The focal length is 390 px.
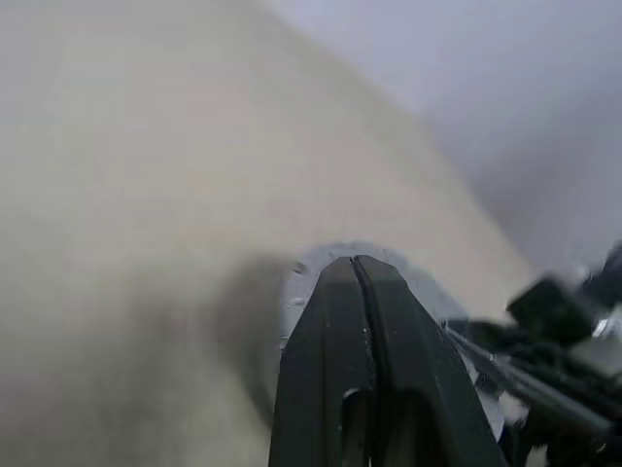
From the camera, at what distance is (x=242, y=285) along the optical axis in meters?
0.179

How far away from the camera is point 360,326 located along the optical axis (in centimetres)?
6.6

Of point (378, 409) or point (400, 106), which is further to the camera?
point (400, 106)

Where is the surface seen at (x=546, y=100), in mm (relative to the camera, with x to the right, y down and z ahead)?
(522, -301, 847)

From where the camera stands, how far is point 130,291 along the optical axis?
0.141 m

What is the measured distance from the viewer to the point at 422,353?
0.200ft

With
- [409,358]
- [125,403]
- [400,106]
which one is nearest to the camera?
[409,358]

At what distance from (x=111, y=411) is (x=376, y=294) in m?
0.094

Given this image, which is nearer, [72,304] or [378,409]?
[378,409]

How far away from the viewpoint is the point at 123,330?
0.131 meters

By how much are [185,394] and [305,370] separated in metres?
0.090

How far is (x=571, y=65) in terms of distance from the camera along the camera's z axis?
0.829 metres

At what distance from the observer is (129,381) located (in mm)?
123

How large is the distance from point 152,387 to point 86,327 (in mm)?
29

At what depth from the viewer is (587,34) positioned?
81.4 cm

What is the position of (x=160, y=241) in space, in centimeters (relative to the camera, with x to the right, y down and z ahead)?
(-6.5, 0.3, 16.4)

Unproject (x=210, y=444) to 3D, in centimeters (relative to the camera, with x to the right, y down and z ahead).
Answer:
(-3.4, 7.0, 12.7)

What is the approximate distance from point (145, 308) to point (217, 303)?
0.102ft

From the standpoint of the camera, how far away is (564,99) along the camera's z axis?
84.9cm

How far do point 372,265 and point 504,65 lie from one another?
3.012 feet

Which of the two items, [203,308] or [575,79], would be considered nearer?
[203,308]

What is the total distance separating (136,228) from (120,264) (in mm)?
20

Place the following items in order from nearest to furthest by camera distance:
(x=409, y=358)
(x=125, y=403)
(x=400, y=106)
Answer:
(x=409, y=358), (x=125, y=403), (x=400, y=106)
